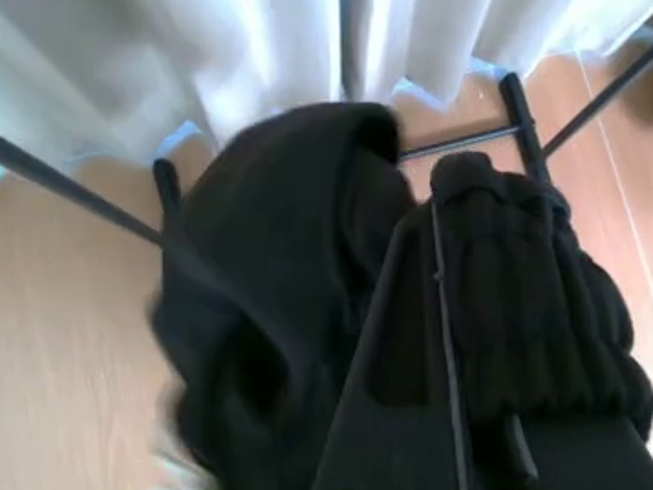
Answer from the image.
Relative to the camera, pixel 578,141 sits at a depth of one hundred twenty-eight centimetres.
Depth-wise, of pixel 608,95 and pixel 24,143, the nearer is pixel 608,95.
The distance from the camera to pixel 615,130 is one hundred twenty-eight centimetres.
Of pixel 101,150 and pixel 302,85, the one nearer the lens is pixel 302,85.
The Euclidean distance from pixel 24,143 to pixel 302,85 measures fifty-two centimetres.
